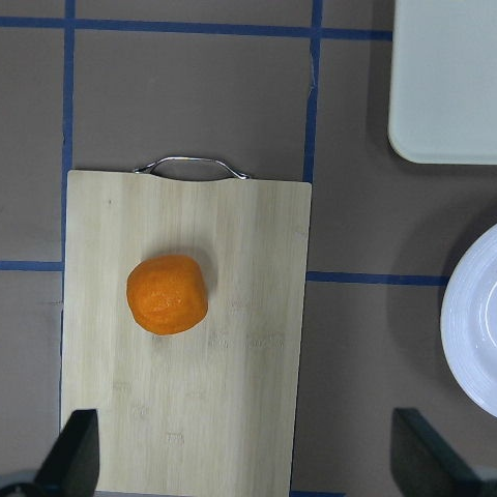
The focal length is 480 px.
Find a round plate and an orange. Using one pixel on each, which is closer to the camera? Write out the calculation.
Round plate: pixel (487, 302), depth: about 48.5 cm
Orange: pixel (167, 297), depth: about 42.2 cm
Compare the depths: 42.2 < 48.5
Closer: orange
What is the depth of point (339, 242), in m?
0.49
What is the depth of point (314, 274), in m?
0.49
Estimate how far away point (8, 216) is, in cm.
48.8
